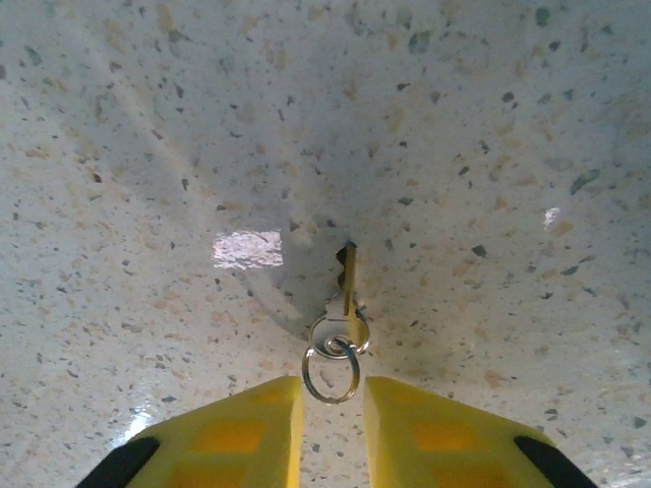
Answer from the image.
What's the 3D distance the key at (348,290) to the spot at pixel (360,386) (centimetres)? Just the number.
3.2
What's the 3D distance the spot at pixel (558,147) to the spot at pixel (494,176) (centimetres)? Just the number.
1.1
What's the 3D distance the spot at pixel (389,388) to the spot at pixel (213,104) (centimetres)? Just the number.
6.7
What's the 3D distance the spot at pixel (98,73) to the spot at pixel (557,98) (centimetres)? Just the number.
8.4
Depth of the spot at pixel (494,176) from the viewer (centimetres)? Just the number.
7.1
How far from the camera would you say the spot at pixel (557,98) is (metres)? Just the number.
0.063
